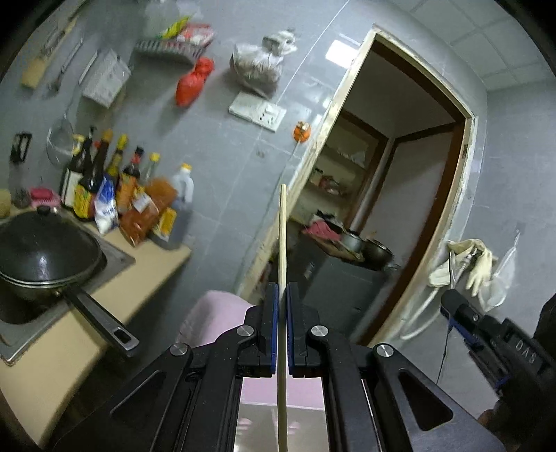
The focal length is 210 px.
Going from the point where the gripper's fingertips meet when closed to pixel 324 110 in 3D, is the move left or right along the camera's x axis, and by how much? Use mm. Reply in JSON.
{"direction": "right", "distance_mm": 153}

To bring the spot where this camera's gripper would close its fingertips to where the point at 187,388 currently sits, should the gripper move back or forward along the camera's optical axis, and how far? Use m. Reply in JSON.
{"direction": "back", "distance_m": 0.075}

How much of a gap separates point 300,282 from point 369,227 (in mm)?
881

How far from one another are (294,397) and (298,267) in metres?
1.10

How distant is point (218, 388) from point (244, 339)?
0.03m

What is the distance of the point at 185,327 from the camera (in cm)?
51.6

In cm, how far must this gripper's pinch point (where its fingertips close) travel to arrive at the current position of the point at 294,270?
129.8

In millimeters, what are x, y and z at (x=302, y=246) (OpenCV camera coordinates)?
(158, 79, 1470)

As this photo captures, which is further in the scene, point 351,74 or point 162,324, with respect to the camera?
point 162,324

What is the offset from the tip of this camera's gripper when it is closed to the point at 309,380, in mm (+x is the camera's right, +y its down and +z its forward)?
(57, 238, 198)

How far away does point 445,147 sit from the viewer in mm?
1033

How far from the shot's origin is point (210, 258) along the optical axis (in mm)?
691

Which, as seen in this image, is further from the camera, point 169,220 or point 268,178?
point 268,178

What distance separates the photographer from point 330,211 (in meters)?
2.09

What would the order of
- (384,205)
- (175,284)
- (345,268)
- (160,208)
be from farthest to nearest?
(384,205) → (345,268) → (175,284) → (160,208)

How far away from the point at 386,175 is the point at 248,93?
5.296 ft

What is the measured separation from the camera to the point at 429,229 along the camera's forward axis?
85.6 centimetres

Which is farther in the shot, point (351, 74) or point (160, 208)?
point (351, 74)

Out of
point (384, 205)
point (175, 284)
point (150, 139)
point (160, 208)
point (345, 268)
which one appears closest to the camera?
point (160, 208)

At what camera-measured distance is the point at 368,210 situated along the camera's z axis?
184.7 centimetres

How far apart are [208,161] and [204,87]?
0.27 metres

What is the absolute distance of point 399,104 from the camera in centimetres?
140.1

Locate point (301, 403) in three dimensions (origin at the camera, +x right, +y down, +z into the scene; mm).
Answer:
(37, 276, 267)

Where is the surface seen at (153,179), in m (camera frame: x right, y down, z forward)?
(-0.407, -0.179, 0.586)

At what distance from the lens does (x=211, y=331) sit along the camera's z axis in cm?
36.0

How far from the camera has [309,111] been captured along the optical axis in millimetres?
619

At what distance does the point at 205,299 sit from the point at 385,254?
1.12 m
